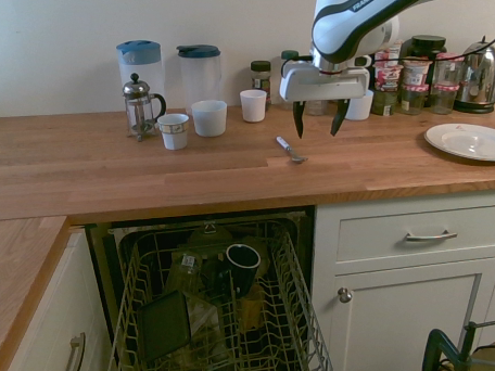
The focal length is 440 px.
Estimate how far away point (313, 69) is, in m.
0.92
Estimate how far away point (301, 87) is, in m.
0.93
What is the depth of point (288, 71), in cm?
91.4
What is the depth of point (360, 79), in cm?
95.9
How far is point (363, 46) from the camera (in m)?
0.77
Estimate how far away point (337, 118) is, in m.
1.01
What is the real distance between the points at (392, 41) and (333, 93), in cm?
18.4
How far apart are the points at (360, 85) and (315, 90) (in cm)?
10.7
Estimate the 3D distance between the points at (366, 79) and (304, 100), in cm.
14.3
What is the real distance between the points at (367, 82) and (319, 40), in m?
0.24
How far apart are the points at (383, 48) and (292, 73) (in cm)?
19.0
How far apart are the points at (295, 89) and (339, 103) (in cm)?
12.3
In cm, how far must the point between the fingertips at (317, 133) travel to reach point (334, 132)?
4.1
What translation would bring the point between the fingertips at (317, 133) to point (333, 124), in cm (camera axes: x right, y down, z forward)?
3.9, -2.3, 0.1
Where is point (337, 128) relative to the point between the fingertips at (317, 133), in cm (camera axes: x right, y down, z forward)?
4.5, -1.2, -0.7
